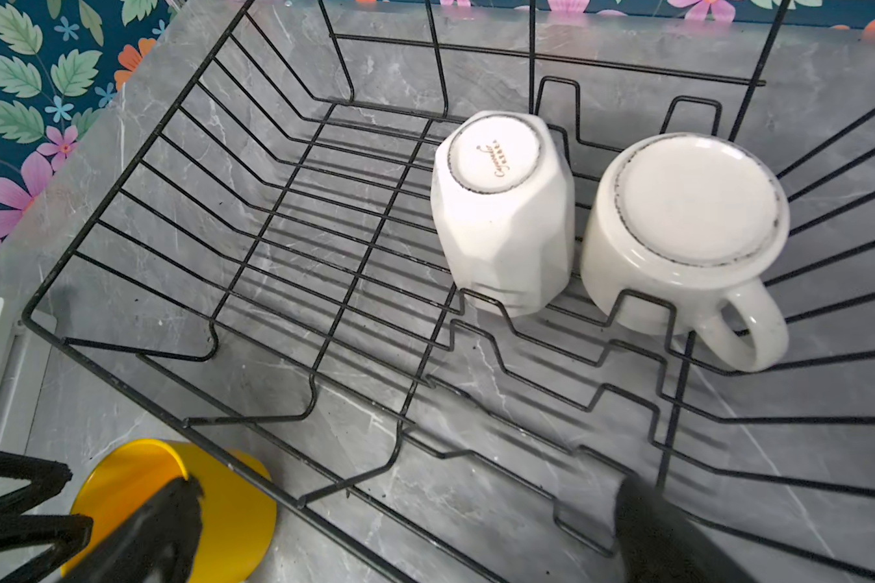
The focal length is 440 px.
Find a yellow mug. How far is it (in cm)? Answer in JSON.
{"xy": [145, 463], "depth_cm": 26.7}
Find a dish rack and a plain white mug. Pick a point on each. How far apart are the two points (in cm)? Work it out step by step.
Dish rack: pixel (257, 231), depth ≈ 42.5 cm
Plain white mug: pixel (686, 234), depth ≈ 20.5 cm
Difference across the image ≈ 27.3 cm
Depth difference = 42.5 − 20.5 = 22.0 cm
Distance = √(difference across the image² + depth difference²) = √(27.3² + 22.0²) = 35.1 cm
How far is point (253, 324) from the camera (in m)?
0.380
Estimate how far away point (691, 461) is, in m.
0.253
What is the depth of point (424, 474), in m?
0.292
